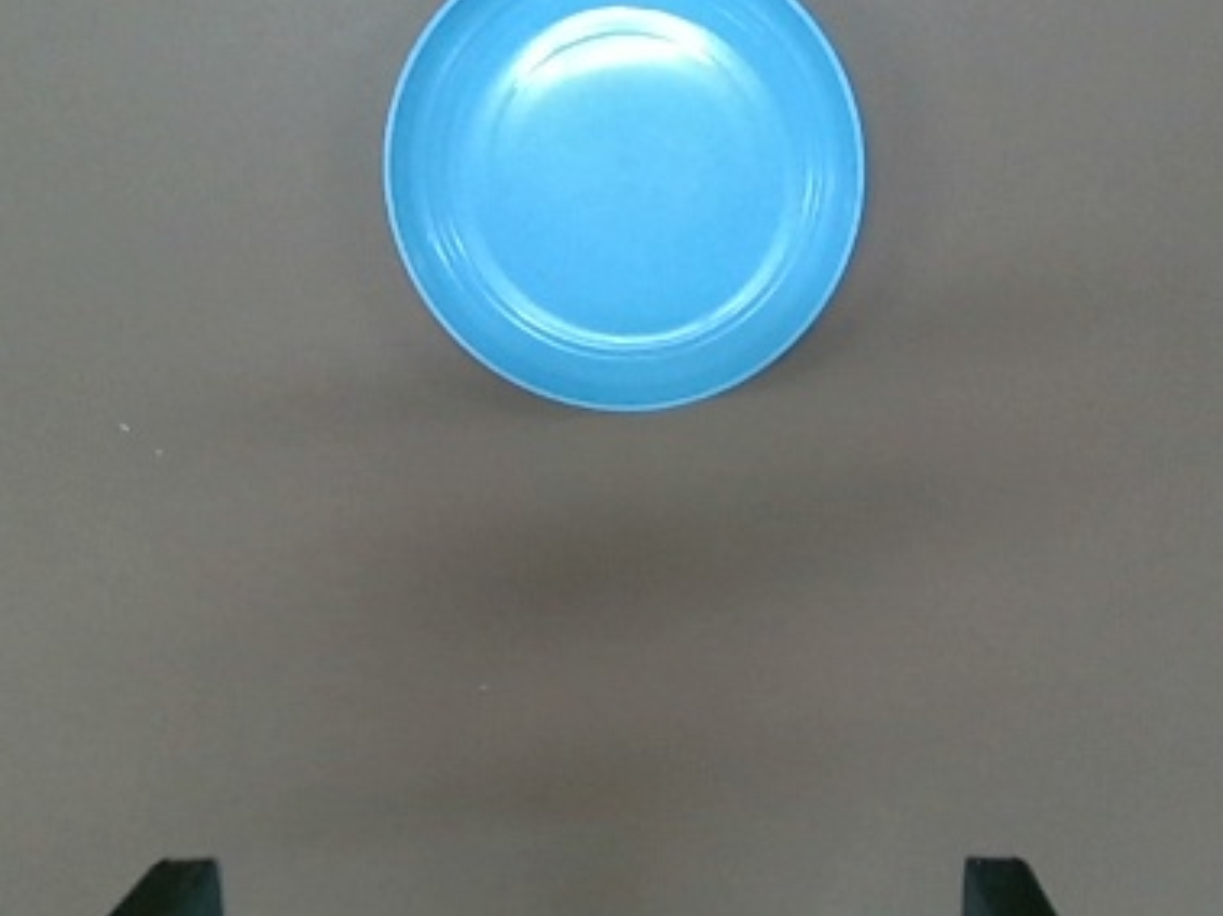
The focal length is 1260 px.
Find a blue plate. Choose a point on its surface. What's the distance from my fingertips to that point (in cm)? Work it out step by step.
Where the fingertips would meet: at (598, 886), depth ≈ 16.4 cm
Blue plate: at (626, 166), depth ≈ 53.3 cm
Forward = object depth - fingertip depth = 53.3 - 16.4 = 36.9 cm
Right of the fingertips ≈ -1.1 cm
Down from the fingertips ≈ -16.7 cm
Distance = √(forward² + right² + down²) = √(36.9² + (-1.1)² + (-16.7)²) = 40.5 cm
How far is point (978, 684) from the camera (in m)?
0.607
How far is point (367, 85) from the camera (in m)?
0.527
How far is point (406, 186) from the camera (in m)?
0.521
